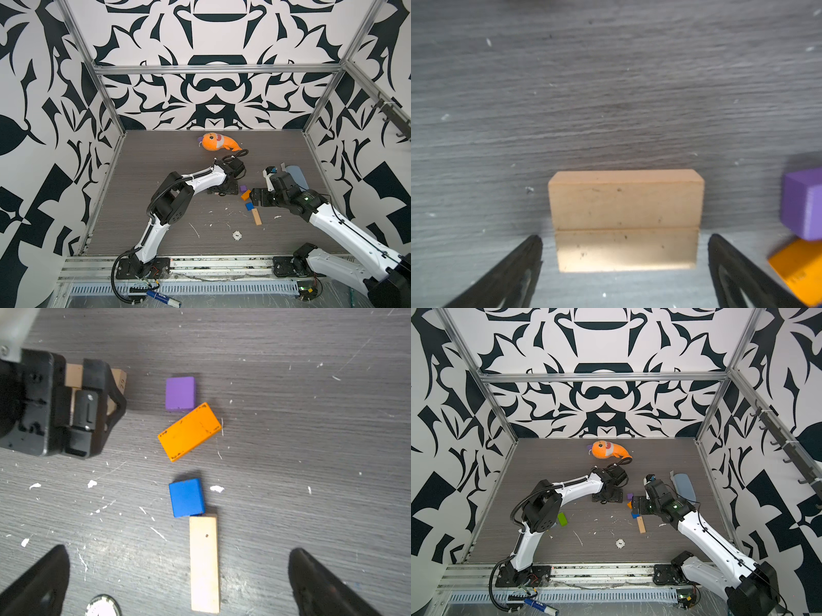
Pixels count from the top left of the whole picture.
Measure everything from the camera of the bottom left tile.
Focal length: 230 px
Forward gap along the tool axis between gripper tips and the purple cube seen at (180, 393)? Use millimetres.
About 156 millimetres along the axis.
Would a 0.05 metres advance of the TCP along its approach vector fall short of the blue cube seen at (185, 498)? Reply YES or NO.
YES
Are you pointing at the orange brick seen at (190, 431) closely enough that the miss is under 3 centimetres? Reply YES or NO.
YES
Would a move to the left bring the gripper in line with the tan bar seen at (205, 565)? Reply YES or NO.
NO
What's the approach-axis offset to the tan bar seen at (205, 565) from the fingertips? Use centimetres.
That'd be 7.0 centimetres.
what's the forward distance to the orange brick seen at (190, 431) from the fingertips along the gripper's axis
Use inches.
The orange brick seen at (190, 431) is 5.3 inches ahead.
